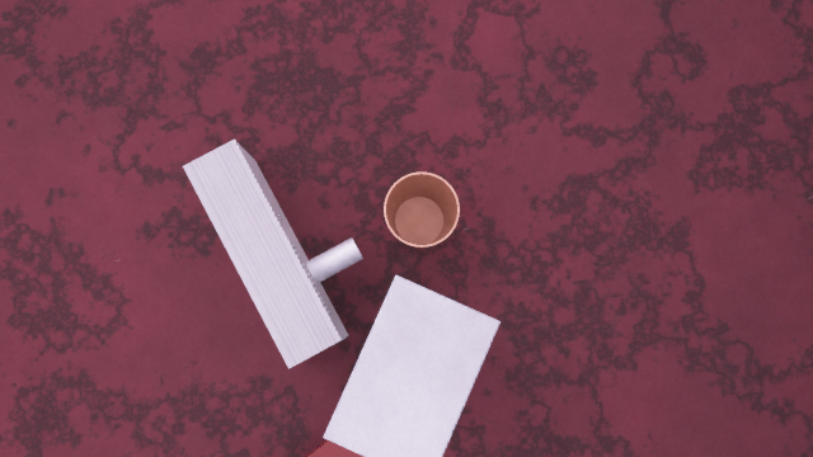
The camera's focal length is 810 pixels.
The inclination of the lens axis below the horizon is 84 deg.
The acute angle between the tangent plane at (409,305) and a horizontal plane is 0 deg.
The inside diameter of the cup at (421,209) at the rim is 4.4cm.
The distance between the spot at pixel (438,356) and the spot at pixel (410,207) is 18.9cm.
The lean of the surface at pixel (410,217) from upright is 90 deg.
